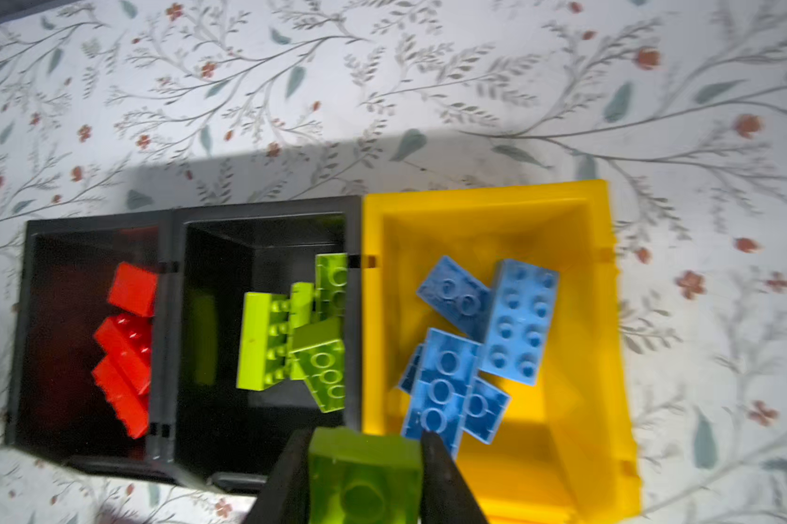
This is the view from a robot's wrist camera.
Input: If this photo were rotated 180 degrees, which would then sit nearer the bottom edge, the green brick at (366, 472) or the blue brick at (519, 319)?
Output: The blue brick.
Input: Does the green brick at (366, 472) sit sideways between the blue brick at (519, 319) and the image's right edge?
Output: No.
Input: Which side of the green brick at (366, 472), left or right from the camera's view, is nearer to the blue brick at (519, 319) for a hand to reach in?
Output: Right.
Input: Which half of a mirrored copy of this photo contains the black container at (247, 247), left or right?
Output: Right.
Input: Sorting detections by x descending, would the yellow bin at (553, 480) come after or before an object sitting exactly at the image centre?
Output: Before.
